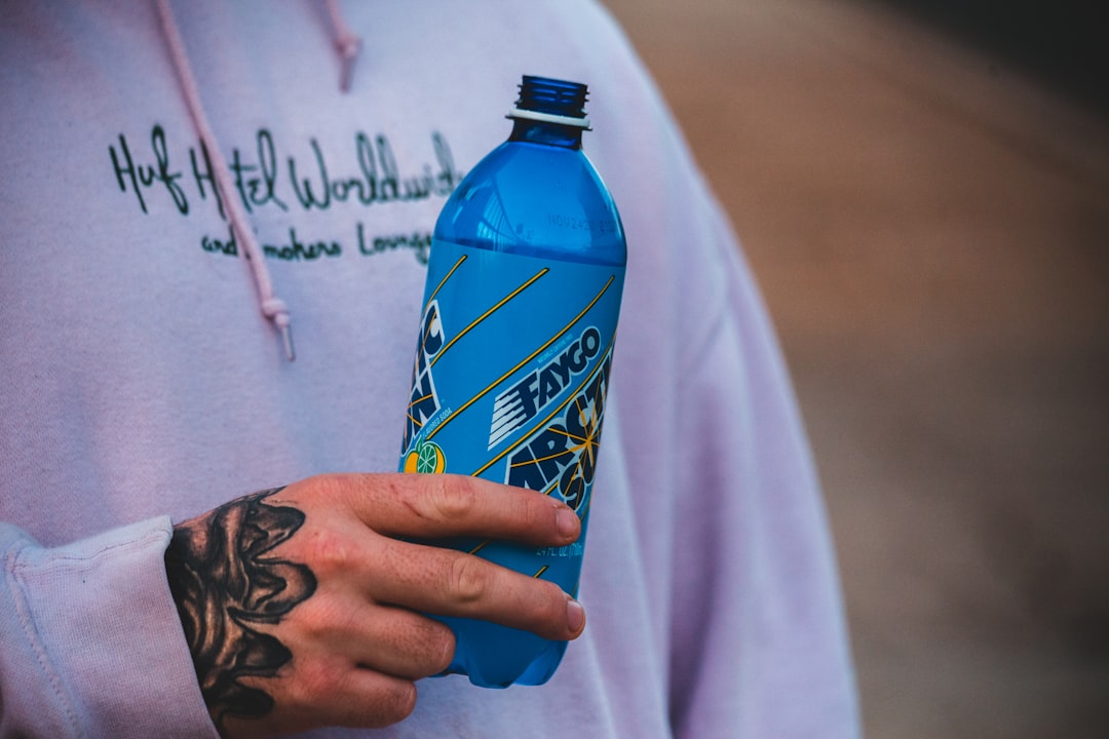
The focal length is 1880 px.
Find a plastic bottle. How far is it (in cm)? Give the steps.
Position in the image: (521, 347)
Endpoints: (494, 684), (538, 81)
Size in the image = sqrt((538 - 494)**2 + (684 - 81)**2) = 605 px
Real size ~ 23.4 cm
Distance = focal length * real size / size in the image = 1880 * 23.4 / 605 = 72.7 cm
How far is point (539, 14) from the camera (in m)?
0.91
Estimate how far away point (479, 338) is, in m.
0.72
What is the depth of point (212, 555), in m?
0.72
